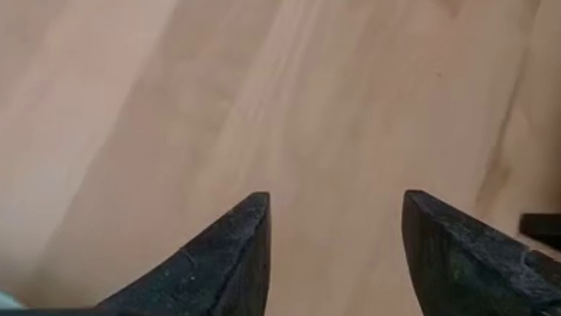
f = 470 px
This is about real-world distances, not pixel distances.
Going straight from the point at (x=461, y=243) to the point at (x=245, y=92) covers 17.1 centimetres.
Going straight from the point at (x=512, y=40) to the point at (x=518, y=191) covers 8.8 centimetres.
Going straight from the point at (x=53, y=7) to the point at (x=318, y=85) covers 13.4 centimetres.
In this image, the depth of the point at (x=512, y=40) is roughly 26.6 centimetres.
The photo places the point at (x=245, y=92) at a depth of 23.3 centimetres.
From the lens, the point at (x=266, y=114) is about 23.4 centimetres away.
